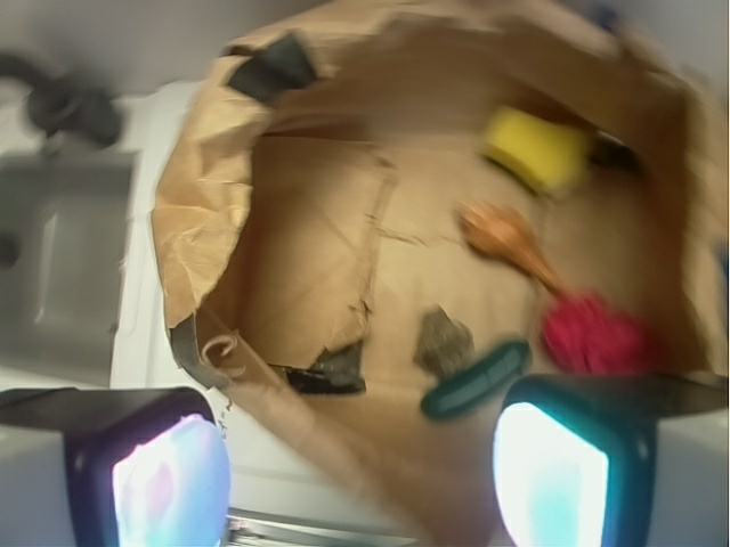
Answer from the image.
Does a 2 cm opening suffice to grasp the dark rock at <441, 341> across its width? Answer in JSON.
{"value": false}

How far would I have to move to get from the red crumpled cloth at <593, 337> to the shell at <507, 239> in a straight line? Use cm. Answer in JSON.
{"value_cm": 7}

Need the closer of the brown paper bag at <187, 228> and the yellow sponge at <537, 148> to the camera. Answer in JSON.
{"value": "brown paper bag"}

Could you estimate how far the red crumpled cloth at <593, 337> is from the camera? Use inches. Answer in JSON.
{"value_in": 8}

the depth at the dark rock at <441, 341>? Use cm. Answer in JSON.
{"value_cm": 21}

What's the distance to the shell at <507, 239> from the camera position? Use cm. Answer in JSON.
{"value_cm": 22}

